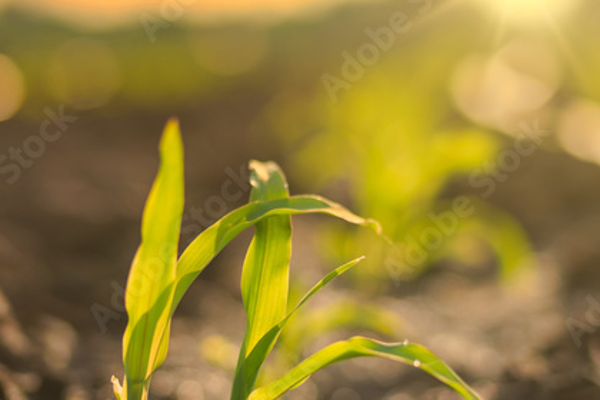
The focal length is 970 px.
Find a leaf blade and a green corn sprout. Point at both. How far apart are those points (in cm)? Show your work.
Leaf blade: at (370, 350), depth ~ 30.1 cm
Green corn sprout: at (256, 345), depth ~ 31.6 cm
Gap across the image ~ 3.6 cm
Depth gap = 31.6 - 30.1 = 1.5 cm
Total distance = sqrt(gap across the image**2 + depth gap**2) = sqrt(3.6**2 + 1.5**2) = 3.9 cm
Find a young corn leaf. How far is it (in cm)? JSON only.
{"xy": [149, 306], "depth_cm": 30.3}
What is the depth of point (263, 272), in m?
0.32
